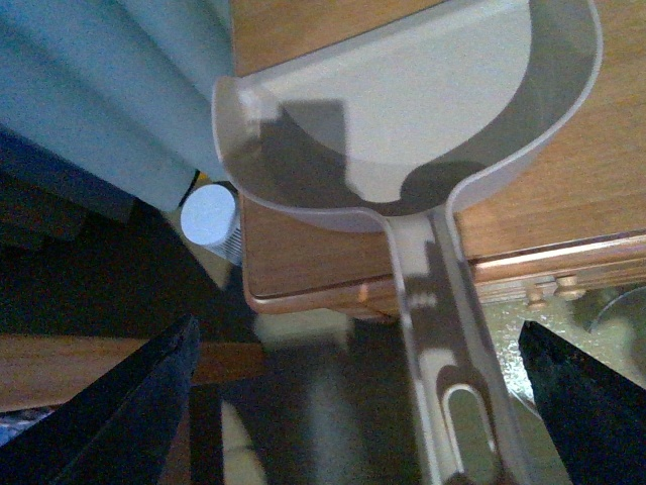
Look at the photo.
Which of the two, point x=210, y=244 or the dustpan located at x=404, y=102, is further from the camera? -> Point x=210, y=244
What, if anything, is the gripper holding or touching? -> The gripper does not appear to be holding anything.
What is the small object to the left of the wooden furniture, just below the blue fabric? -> A container with a white lid
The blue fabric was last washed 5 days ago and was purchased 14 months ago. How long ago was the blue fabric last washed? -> 5 days ago
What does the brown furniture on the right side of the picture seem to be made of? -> Wood
